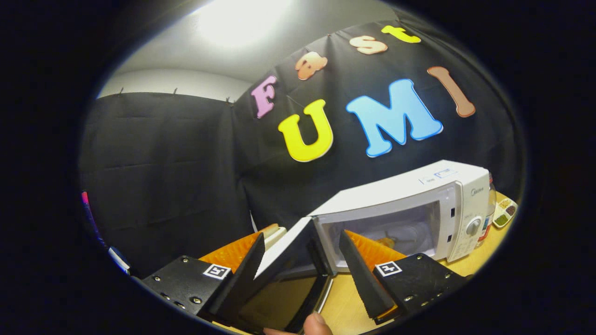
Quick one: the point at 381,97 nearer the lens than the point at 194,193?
yes

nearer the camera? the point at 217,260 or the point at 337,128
the point at 217,260

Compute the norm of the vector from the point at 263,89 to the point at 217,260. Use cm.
approx. 115.5 centimetres

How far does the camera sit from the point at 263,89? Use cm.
approx. 91.7 centimetres

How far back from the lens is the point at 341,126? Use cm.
approx. 61.5 centimetres

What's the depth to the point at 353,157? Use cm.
approx. 59.9 centimetres

